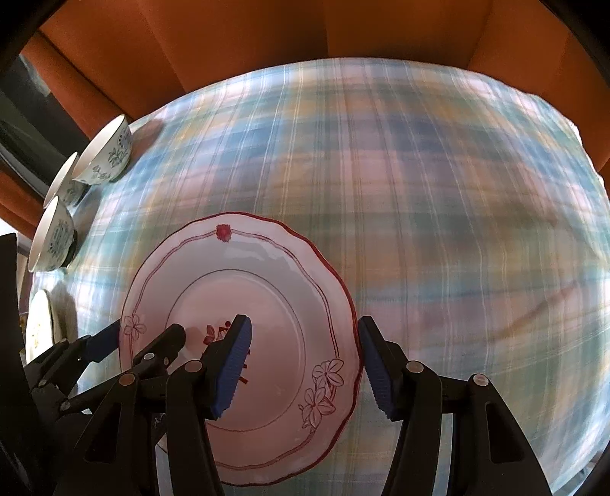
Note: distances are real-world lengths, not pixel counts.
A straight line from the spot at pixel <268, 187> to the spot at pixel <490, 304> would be twenty centimetres long.
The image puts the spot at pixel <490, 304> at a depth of thirteen centimetres.
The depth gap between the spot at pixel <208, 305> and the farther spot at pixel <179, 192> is eight centimetres.
